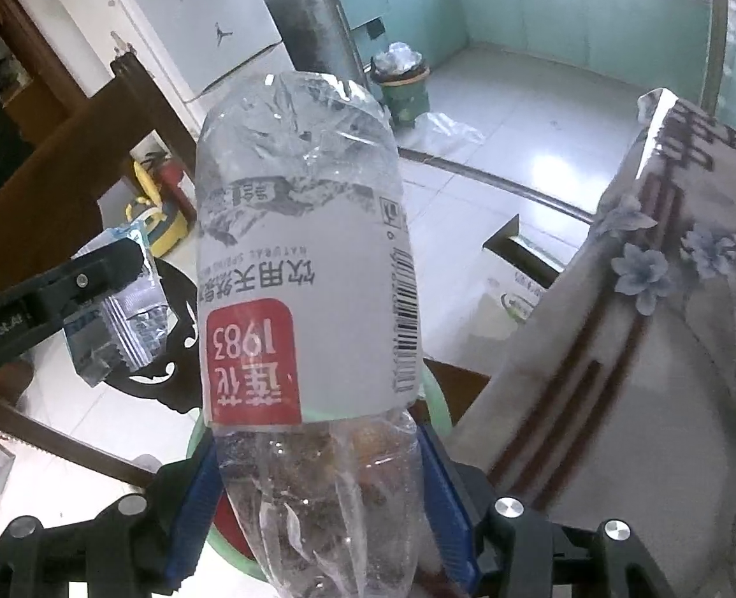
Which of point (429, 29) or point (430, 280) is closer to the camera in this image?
point (430, 280)

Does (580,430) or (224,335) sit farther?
(580,430)

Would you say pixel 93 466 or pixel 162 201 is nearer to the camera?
pixel 93 466

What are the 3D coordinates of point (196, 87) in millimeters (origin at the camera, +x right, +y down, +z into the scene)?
(-558, -744, 1113)

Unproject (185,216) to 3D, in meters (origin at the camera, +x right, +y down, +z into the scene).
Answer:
(-0.847, -0.405, 1.677)

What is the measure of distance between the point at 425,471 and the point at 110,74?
1.876 meters

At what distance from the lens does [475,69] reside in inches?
79.80

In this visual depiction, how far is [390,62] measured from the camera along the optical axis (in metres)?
1.562

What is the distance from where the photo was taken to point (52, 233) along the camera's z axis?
301mm

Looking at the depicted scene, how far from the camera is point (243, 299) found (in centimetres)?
8.4

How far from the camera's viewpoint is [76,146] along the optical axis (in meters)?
0.300

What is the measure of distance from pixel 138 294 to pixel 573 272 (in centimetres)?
29.1

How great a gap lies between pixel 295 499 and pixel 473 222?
1330 millimetres

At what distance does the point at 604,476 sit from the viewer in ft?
0.598

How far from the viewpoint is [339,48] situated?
133.3cm

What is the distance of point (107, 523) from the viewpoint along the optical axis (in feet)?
0.184

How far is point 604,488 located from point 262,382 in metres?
0.209

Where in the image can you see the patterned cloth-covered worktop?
[668,383]
